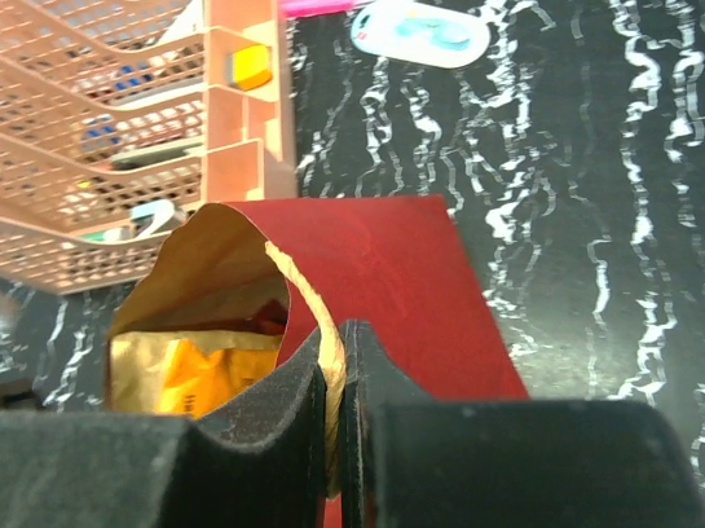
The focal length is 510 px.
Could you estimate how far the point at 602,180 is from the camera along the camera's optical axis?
1.559 ft

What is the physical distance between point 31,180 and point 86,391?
23.6 centimetres

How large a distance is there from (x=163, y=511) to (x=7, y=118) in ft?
2.14

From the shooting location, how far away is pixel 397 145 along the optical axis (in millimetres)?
554

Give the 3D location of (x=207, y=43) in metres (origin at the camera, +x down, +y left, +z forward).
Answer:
(-0.243, 0.159, 0.565)

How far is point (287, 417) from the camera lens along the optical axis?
3.06 inches

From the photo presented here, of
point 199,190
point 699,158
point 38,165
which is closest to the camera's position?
point 699,158

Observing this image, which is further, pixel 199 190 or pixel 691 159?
pixel 199 190

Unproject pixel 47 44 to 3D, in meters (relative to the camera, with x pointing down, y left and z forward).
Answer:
(-0.242, 0.337, 0.571)

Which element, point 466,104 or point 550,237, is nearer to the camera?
point 550,237

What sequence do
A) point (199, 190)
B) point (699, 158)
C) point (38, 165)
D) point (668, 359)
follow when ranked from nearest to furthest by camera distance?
point (668, 359) → point (699, 158) → point (38, 165) → point (199, 190)

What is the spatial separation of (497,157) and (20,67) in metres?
0.47

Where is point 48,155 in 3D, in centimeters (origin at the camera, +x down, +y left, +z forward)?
(-10.4, 29.2, 49.6)

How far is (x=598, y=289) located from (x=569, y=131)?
0.16 metres

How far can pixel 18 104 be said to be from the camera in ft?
1.76

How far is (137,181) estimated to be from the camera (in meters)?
0.56

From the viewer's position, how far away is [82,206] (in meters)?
0.60

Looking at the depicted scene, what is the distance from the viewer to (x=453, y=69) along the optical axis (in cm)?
56.3

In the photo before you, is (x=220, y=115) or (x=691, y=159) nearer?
(x=691, y=159)

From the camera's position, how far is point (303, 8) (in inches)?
25.69

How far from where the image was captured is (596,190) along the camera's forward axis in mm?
474

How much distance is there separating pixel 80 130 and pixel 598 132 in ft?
1.84

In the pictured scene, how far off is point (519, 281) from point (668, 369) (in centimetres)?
14.1
